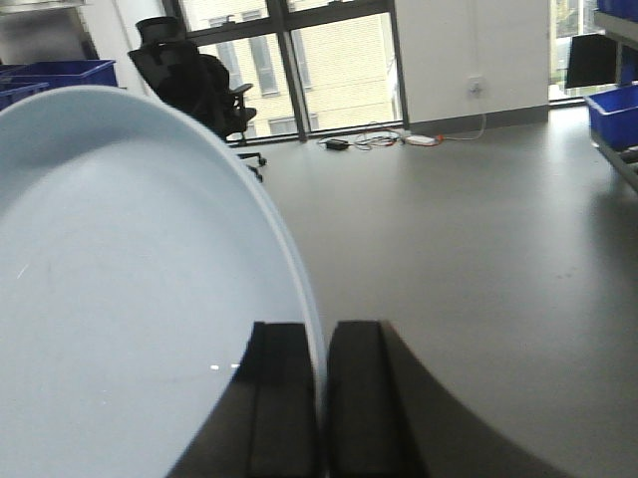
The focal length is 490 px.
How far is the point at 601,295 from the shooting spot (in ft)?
5.54

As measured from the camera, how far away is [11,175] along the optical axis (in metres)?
0.17

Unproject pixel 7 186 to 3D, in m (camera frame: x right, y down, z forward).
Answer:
(-0.105, -0.012, 0.168)

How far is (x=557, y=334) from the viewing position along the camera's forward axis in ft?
5.12

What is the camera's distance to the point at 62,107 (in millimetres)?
157

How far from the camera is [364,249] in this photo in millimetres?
2281

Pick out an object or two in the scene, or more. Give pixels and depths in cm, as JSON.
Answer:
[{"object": "plate", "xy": [130, 298], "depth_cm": 15.7}]

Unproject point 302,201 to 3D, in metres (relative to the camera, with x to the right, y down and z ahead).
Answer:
(-0.096, -0.127, 2.943)

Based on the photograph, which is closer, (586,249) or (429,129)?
(586,249)

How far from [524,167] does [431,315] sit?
139.7 cm

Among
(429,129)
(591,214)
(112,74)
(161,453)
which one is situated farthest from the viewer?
(429,129)

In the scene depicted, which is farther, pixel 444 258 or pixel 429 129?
pixel 429 129

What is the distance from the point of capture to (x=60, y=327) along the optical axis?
0.533 feet

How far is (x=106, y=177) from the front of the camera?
16.5 centimetres

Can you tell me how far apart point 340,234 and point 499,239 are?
74.8 centimetres

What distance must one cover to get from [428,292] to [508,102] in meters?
2.13

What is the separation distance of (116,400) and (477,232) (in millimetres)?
2207

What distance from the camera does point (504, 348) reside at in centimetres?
154.9
